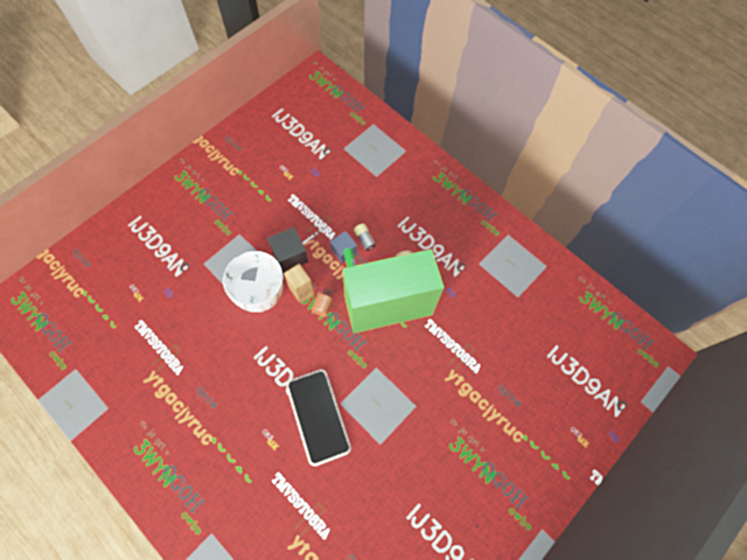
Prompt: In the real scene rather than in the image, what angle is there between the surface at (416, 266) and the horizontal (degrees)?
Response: 0°.

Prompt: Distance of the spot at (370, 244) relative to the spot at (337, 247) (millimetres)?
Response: 67 millimeters.

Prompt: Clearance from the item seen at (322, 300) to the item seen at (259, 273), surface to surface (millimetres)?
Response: 67 millimeters.

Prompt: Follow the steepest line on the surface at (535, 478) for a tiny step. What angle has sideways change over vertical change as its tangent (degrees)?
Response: 90°.

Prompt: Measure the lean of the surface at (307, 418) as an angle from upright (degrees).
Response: 90°.

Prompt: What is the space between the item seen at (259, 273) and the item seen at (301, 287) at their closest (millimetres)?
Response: 7 millimeters.

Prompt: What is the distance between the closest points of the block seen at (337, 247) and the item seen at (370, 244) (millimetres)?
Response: 14 millimeters.

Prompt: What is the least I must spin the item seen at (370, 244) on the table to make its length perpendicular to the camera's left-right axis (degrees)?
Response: 31°.

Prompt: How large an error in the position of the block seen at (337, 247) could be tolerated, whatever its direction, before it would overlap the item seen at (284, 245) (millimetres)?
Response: 51 millimeters.

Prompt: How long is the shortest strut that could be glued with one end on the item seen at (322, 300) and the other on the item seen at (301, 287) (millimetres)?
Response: 13 millimeters.

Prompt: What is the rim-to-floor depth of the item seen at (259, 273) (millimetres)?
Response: 55 millimeters.

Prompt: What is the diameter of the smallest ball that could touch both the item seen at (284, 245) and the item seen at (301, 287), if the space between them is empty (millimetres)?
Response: 30 millimeters.

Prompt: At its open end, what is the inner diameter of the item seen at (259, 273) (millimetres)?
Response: 105 millimeters.

